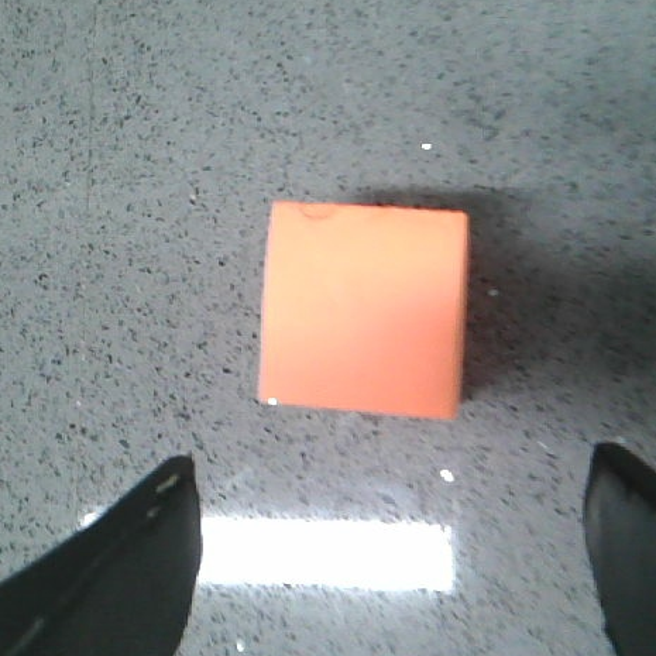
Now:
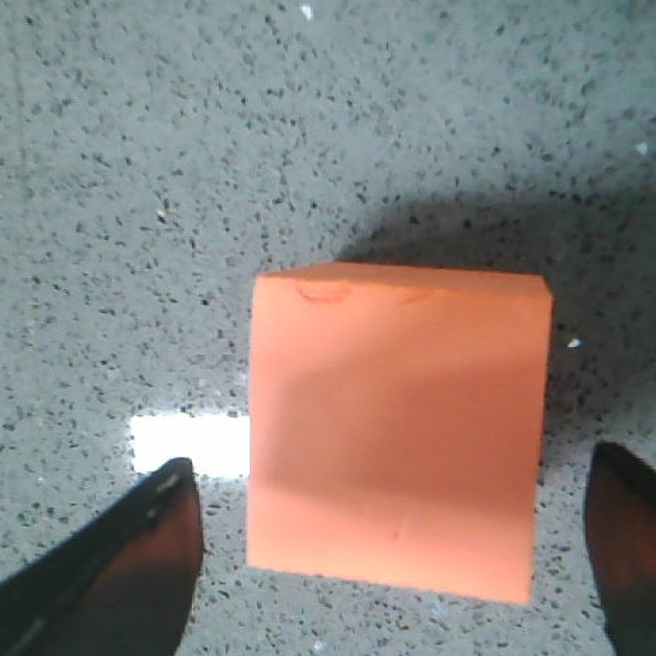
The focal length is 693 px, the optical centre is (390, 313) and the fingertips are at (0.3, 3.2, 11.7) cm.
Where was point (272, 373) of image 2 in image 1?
[282, 266]
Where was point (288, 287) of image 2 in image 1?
[294, 208]
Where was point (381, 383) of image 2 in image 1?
[354, 271]
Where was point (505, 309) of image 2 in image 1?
[437, 223]
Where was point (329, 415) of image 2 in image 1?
[319, 293]
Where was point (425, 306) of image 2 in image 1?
[384, 220]
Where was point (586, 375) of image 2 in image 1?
[502, 316]
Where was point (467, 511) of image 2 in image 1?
[412, 356]
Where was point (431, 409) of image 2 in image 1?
[388, 288]
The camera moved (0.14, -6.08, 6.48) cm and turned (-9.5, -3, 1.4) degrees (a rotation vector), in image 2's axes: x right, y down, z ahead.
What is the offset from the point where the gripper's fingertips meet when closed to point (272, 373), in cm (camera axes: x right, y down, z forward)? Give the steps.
Match in image 1: (282, 266)
Lens distortion: small
With the camera's turn undone = (282, 266) rotated by (9.5, 3, -1.4) degrees = (314, 151)
Parallax in y = 151 - 373 = -222 px
Pixels from centre = 151 - 313 = -162 px
Depth = (focal length * move down - pixels from centre * move ahead) / parallax = (693 * (-6.08) - (-162) * 6.48) / (-222) = (-4213.44 - (-1049.76)) / (-222) = -3163.68 / (-222) = 14.3 cm
Right of the camera = (x - centre x) * depth / focal length = (272 - 390) * 14.3 / 693 = -2.4 cm
Down from the camera = (y - centre y) * depth / focal length = (373 - 313) * 14.3 / 693 = 1.2 cm
Offset = (right, down, depth) - fingertips = (-2.4, 1.2, 14.3) - (0.3, 3.2, 11.7) = (-2.7, -2.0, 2.6) cm
Is that point where the fingertips would close? no
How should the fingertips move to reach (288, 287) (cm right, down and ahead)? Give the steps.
Match in image 1: (294, 208)
Lens distortion: small
With the camera's turn undone = (294, 208) rotated by (9.5, 3, -1.4) degrees = (324, 89)
Parallax in y = 89 - 287 = -198 px
Pixels from centre = 89 - 313 = -224 px
Depth = (focal length * move down - pixels from centre * move ahead) / parallax = (693 * (-6.08) - (-224) * 6.48) / (-198) = (-4213.44 - (-1451.52)) / (-198) = -2761.92 / (-198) = 13.9 cm
Right of the camera = (x - centre x) * depth / focal length = (288 - 390) * 13.9 / 693 = -2.0 cm
Down from the camera = (y - centre y) * depth / focal length = (287 - 313) * 13.9 / 693 = -0.5 cm
Offset = (right, down, depth) - fingertips = (-2.0, -0.5, 13.9) - (0.3, 3.2, 11.7) = (-2.3, -3.7, 2.2) cm
Is that point where the fingertips would close? no
